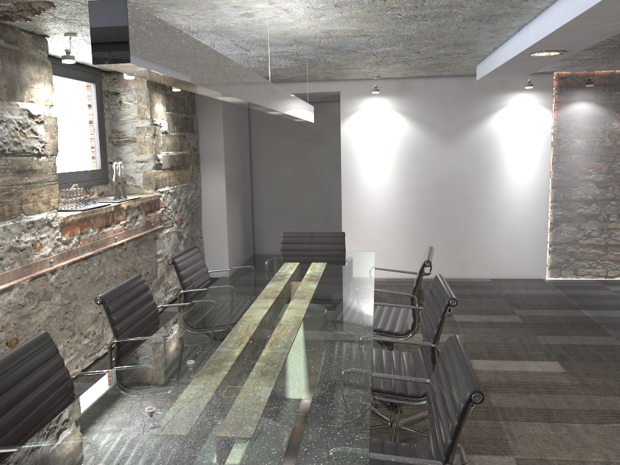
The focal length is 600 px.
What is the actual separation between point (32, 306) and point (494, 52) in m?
3.66

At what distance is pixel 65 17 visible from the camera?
3.08 metres

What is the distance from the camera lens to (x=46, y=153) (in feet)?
11.7

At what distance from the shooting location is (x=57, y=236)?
12.0 ft

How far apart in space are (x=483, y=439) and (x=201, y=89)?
2.29 m

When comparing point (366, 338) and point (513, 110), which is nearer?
point (366, 338)

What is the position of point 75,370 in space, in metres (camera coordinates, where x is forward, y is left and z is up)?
(3.88, 1.52, -0.90)

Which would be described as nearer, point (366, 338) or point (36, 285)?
point (366, 338)

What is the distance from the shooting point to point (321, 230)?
26.2 ft

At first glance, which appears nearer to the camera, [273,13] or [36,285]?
[273,13]

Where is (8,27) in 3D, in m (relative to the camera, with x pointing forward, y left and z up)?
(3.22, 1.63, 1.11)

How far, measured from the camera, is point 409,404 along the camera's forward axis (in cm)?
250

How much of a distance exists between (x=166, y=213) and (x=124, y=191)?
830 millimetres

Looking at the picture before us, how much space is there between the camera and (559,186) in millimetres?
5936

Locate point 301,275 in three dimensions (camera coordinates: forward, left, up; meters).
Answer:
(3.53, 0.05, -0.26)

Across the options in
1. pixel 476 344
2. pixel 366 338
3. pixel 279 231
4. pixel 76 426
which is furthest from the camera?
pixel 279 231

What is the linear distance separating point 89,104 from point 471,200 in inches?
153

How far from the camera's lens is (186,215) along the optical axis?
6110mm

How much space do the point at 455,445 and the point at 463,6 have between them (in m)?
2.28

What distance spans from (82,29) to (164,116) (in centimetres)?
217

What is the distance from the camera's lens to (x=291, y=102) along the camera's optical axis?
310 centimetres

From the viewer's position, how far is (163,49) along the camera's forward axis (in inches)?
49.3

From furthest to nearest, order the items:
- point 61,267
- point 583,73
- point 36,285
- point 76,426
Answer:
point 583,73 → point 61,267 → point 36,285 → point 76,426
